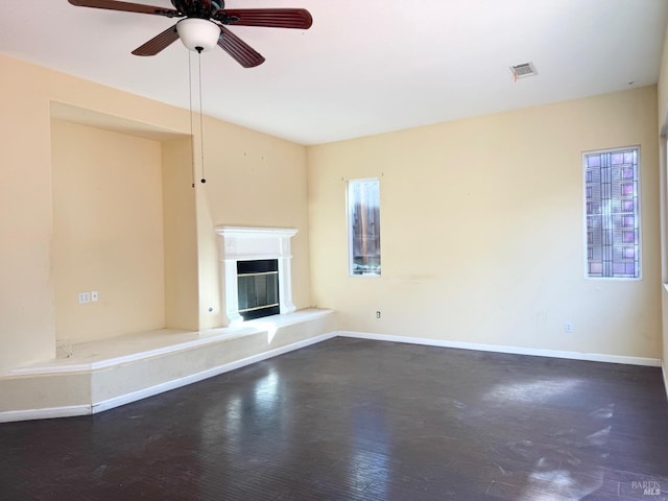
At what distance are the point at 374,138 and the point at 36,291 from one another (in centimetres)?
453

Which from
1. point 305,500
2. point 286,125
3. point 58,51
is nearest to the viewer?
point 305,500

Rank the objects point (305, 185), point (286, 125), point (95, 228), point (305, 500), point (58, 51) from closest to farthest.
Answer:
1. point (305, 500)
2. point (58, 51)
3. point (95, 228)
4. point (286, 125)
5. point (305, 185)

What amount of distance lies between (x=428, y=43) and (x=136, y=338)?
4115 millimetres

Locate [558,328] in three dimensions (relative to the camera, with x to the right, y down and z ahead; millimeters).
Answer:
(2618, 905, 5020)

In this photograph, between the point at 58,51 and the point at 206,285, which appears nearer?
the point at 58,51

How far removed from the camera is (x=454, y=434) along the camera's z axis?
3076 mm

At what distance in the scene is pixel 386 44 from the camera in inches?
134

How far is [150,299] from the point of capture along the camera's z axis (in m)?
5.28

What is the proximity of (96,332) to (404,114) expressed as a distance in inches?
172

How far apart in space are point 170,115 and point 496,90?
355cm

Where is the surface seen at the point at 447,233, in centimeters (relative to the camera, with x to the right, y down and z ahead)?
(150, -23, 573)

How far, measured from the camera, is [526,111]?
16.9 ft

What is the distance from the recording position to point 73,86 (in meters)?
3.96

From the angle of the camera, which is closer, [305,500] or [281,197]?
[305,500]

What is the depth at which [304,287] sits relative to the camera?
269 inches

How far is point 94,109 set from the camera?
4133 mm

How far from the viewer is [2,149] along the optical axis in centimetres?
354

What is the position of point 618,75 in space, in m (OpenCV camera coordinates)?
(2.75, -1.69, 4.18)

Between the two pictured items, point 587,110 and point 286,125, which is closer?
point 587,110

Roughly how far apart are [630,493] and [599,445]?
582 mm

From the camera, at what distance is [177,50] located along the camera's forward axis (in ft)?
11.3

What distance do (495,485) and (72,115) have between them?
4.77 m
